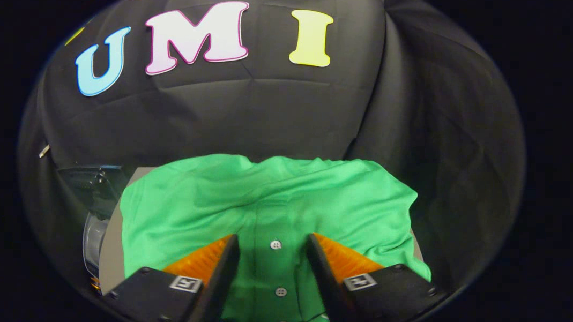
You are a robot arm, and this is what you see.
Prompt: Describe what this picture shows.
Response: A gripper with black and orange fingers is over a green buttoned garment, with the colourful letters U, M and I on black fabric behind it.

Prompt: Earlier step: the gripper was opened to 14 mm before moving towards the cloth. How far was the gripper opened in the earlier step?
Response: 14 mm

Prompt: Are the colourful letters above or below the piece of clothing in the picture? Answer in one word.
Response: Above

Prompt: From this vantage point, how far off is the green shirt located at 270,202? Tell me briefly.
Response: The distance from the camera to the green shirt located at 270,202 is 15.9 cm.

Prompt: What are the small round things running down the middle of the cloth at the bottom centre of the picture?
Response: White buttons

